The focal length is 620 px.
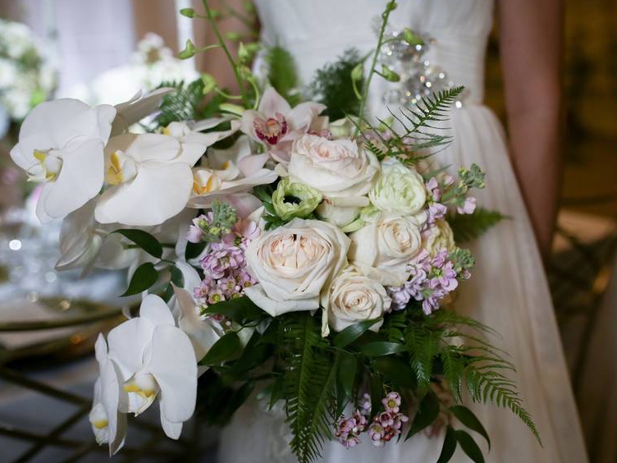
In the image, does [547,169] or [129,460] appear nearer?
[547,169]

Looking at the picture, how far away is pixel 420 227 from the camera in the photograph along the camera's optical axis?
0.72m

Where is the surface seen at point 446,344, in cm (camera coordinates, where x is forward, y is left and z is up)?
(73, -16, -13)

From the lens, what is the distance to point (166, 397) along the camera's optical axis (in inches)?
26.6

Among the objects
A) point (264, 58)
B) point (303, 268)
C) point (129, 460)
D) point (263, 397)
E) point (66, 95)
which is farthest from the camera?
point (66, 95)

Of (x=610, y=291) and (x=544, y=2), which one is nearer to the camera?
(x=544, y=2)

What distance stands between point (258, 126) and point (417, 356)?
333mm

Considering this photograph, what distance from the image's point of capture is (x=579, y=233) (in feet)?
7.44

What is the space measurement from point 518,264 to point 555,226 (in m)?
0.16

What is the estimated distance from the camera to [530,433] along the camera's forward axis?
1.03 m

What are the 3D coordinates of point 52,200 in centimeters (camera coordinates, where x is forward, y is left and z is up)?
(66, 27, 3)

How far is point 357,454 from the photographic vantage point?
3.03 ft

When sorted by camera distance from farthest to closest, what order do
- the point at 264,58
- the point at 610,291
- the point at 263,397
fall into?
the point at 610,291 > the point at 264,58 > the point at 263,397

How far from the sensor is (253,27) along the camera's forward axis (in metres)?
1.34

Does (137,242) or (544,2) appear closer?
(137,242)

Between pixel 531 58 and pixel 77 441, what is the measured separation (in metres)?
1.18

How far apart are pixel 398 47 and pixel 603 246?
5.02ft

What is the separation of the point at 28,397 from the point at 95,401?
1.97ft

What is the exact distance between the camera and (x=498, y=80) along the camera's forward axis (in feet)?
25.7

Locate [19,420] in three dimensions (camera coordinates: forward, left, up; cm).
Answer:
(123, 57, -37)

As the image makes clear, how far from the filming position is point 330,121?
911 millimetres

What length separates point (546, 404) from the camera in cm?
109

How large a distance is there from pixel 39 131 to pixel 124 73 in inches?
63.6
